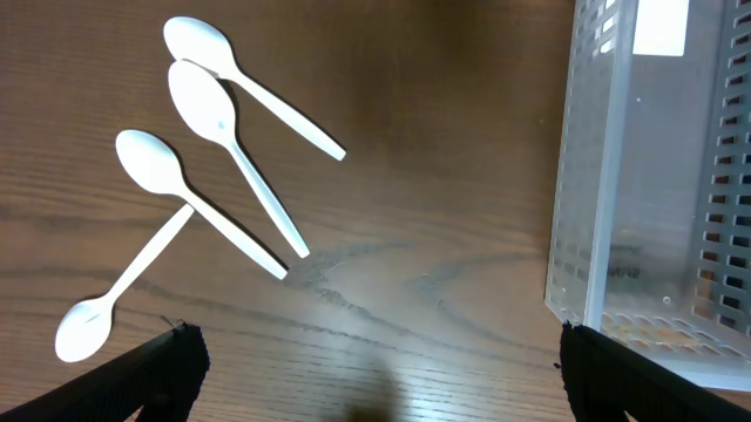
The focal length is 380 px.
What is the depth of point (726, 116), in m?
0.263
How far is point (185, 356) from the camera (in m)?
0.088
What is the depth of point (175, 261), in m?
0.296
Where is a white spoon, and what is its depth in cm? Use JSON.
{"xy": [149, 160], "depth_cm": 28.8}
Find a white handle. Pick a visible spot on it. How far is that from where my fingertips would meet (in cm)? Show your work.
Where the fingertips would meet: pixel (374, 346), depth: about 9.5 cm
White handle: pixel (225, 226), depth: about 29.1 cm
Forward = object depth - fingertip depth = 29.1 - 9.5 = 19.6 cm
Right of the fingertips: about -11.6 cm
Down from the fingertips: about -2.2 cm
Straight-line distance = sqrt(forward^2 + right^2 + down^2) = sqrt(19.6^2 + (-11.6)^2 + (-2.2)^2) = 22.9 cm
